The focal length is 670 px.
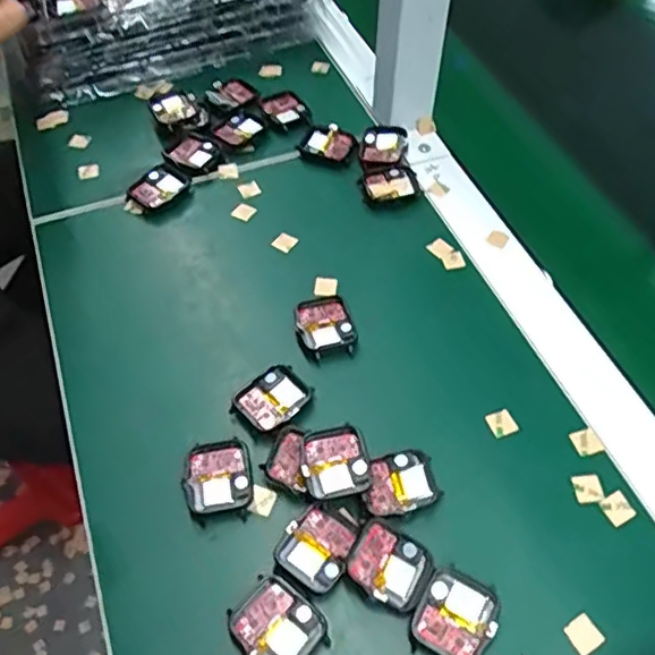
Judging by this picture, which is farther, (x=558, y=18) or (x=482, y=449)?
(x=558, y=18)

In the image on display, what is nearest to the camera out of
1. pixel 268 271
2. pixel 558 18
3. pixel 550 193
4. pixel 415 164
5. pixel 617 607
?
pixel 617 607

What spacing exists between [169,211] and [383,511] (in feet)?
0.964

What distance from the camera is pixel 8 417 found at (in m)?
0.718

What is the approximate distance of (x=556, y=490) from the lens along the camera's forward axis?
1.267ft

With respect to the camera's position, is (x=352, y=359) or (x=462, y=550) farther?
(x=352, y=359)

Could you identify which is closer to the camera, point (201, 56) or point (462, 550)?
point (462, 550)

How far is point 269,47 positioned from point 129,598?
0.511 m

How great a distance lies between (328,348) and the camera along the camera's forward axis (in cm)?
43.9

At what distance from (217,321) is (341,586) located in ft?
0.660

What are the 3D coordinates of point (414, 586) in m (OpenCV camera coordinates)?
(0.045, 0.135, 0.348)

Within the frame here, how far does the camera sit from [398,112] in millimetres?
556

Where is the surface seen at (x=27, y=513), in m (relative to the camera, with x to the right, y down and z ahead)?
(-0.448, 0.279, 0.995)

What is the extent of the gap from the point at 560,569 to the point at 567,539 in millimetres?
18

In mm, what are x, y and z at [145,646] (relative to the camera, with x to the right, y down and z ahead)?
(-95, 167, 348)

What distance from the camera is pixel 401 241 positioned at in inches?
19.80

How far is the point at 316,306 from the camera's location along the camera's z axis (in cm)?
45.6

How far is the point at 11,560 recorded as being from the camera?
1.085 meters

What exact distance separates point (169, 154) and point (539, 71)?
1278mm

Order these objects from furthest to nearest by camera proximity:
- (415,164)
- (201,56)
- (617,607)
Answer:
(201,56)
(415,164)
(617,607)

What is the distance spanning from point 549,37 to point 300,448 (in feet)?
4.651

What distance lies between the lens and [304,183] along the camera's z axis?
0.541m

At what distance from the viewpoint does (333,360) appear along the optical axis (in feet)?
1.437
